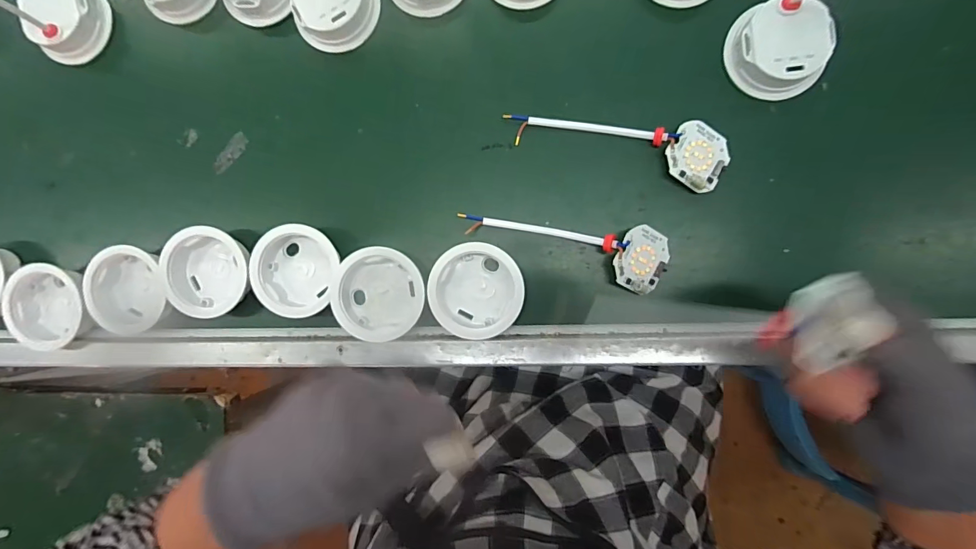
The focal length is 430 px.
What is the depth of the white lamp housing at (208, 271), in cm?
35.5
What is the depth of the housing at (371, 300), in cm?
34.1
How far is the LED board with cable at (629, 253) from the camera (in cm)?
33.1
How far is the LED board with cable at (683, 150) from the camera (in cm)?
33.1
